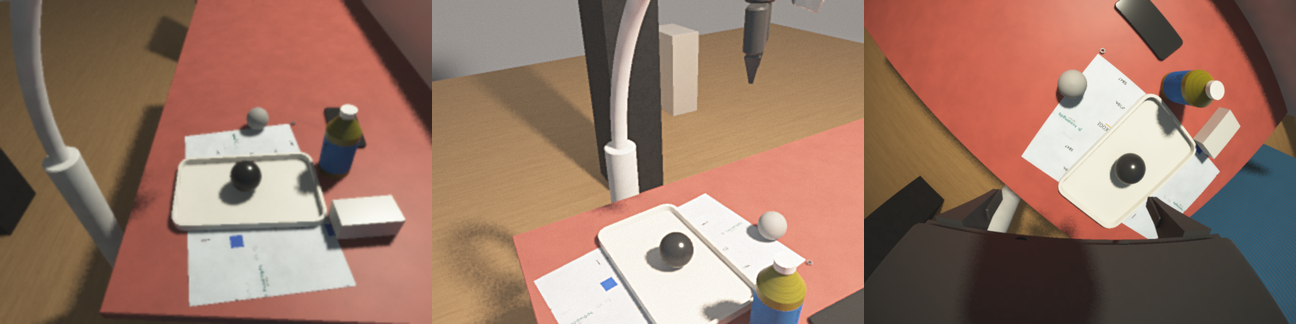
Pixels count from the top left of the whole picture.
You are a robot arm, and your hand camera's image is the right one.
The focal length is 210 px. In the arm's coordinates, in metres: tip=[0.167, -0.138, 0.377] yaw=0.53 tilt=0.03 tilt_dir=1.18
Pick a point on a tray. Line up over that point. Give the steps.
Tray: at (1139, 137)
Going straight down, the gripper lands at: (1074, 115)
Error right in the picture ~ 0.145 m
Error up in the picture ~ -0.036 m
Picture right, in the arm's axes = (cos(yaw), sin(yaw)) = (cos(0.53), sin(0.53)) = (0.863, 0.506)
Picture up, in the arm's axes = (-sin(yaw), cos(yaw)) = (-0.506, 0.863)
Move = error right * picture right + error up * picture up = 0.145 * (0.863, 0.506) + (-0.036) * (-0.506, 0.863) = (0.143, 0.042) m
New position = tip + move = (0.167, -0.138) + (0.143, 0.042) = (0.310, -0.096) m
Distance to move = sqrt(0.143**2 + 0.042**2) = 0.149 m
Lined up before the move (within 0.02 m)? 0.149 >= 0.02, so no
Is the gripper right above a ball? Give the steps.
Ball: at (1072, 84)
Going straight down, the gripper lands at: (1074, 115)
Error right in the picture ~ -0.006 m
Error up in the picture ~ 0.065 m
Picture right, in the arm's axes = (cos(yaw), sin(yaw)) = (cos(0.53), sin(0.53)) = (0.863, 0.506)
Picture up, in the arm's axes = (-sin(yaw), cos(yaw)) = (-0.506, 0.863)
Move = error right * picture right + error up * picture up = -0.006 * (0.863, 0.506) + 0.065 * (-0.506, 0.863) = (-0.038, 0.053) m
New position = tip + move = (0.167, -0.138) + (-0.038, 0.053) = (0.129, -0.085) m
Distance to move = sqrt((-0.038)**2 + 0.053**2) = 0.065 m
Lined up (within 0.02 m)? 0.065 >= 0.02, so no
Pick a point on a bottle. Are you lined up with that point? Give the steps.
Bottle: at (1191, 87)
Going straight down, the gripper lands at: (1074, 115)
Error right in the picture ~ 0.189 m
Error up in the picture ~ 0.081 m
Picture right, in the arm's axes = (cos(yaw), sin(yaw)) = (cos(0.53), sin(0.53)) = (0.863, 0.506)
Picture up, in the arm's axes = (-sin(yaw), cos(yaw)) = (-0.506, 0.863)
Move = error right * picture right + error up * picture up = 0.189 * (0.863, 0.506) + 0.081 * (-0.506, 0.863) = (0.122, 0.166) m
New position = tip + move = (0.167, -0.138) + (0.122, 0.166) = (0.289, 0.028) m
Distance to move = sqrt(0.122**2 + 0.166**2) = 0.206 m
Lined up (within 0.02 m)? 0.206 >= 0.02, so no
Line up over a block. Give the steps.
Block: at (1217, 132)
Going straight down, the gripper lands at: (1074, 115)
Error right in the picture ~ 0.319 m
Error up in the picture ~ 0.001 m
Picture right, in the arm's axes = (cos(yaw), sin(yaw)) = (cos(0.53), sin(0.53)) = (0.863, 0.506)
Picture up, in the arm's axes = (-sin(yaw), cos(yaw)) = (-0.506, 0.863)
Move = error right * picture right + error up * picture up = 0.319 * (0.863, 0.506) + 0.001 * (-0.506, 0.863) = (0.275, 0.162) m
New position = tip + move = (0.167, -0.138) + (0.275, 0.162) = (0.442, 0.024) m
Distance to move = sqrt(0.275**2 + 0.162**2) = 0.319 m
Lined up before the move (within 0.02 m)? 0.319 >= 0.02, so no
